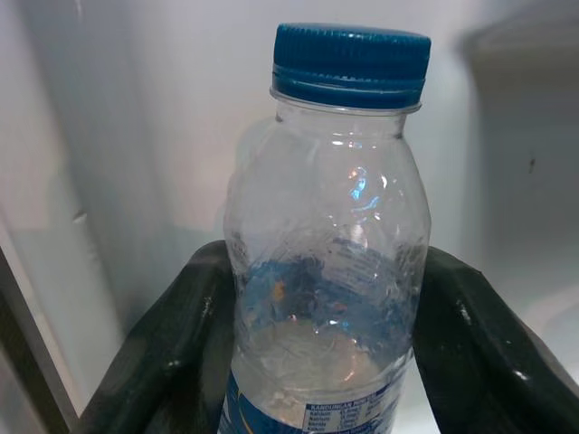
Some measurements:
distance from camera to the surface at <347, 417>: 0.086 meters
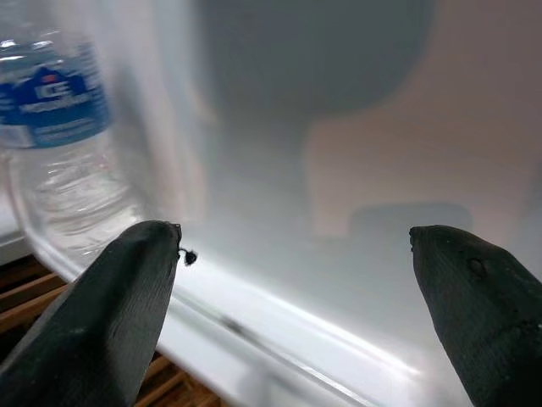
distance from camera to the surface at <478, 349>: 0.070 meters
